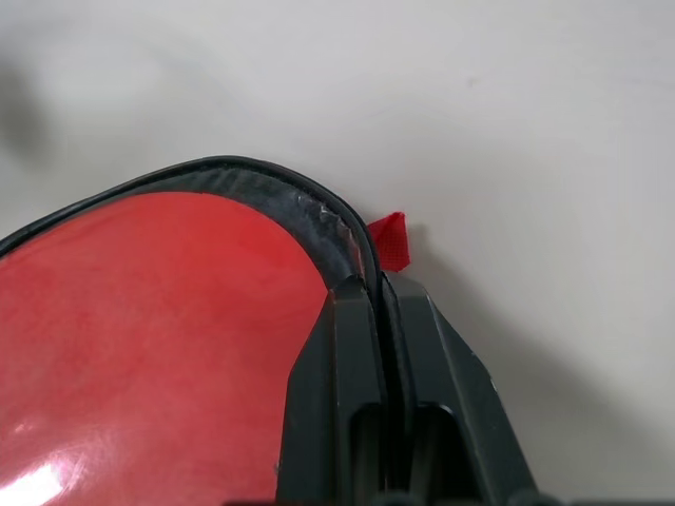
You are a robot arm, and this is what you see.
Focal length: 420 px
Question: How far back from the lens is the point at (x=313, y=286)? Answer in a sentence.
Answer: From the lens, the point at (x=313, y=286) is about 4.4 inches away.

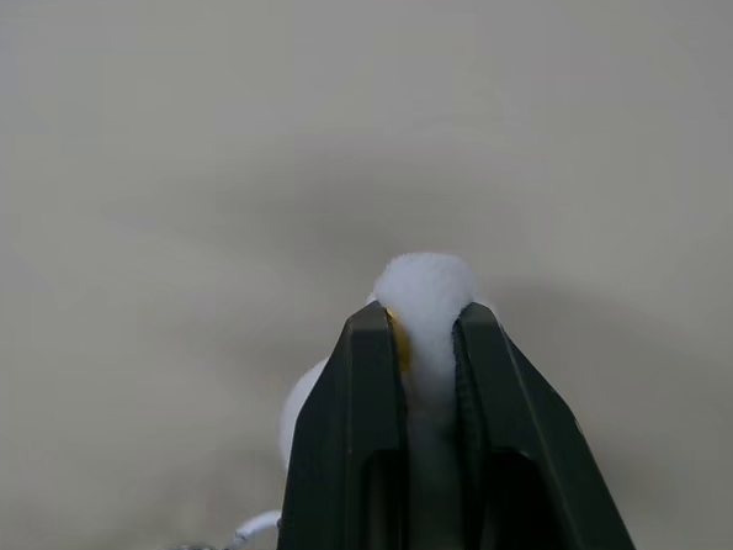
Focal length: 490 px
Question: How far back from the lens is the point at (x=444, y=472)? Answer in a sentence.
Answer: From the lens, the point at (x=444, y=472) is about 2.8 inches away.

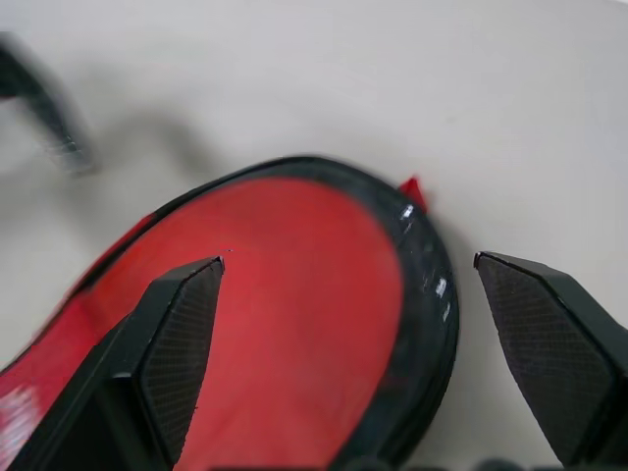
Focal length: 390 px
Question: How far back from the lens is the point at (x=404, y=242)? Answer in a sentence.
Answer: From the lens, the point at (x=404, y=242) is about 6.9 inches away.

